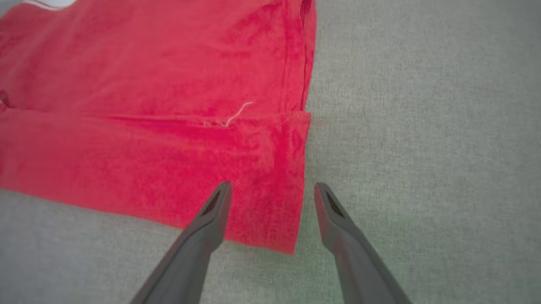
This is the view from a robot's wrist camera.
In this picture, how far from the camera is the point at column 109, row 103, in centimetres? In camera coordinates, the point at column 109, row 103 has a depth of 17.6 centimetres.
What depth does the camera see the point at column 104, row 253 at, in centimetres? The camera is separated from the point at column 104, row 253 by 15.0 centimetres.
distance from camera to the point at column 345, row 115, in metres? Measured from the camera, the point at column 345, row 115 is 0.164 metres away.
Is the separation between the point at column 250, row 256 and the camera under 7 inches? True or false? true
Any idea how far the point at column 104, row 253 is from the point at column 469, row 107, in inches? The segment joining the point at column 104, row 253 and the point at column 469, row 107 has a length of 11.9 inches.
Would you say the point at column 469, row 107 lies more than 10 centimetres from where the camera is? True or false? true
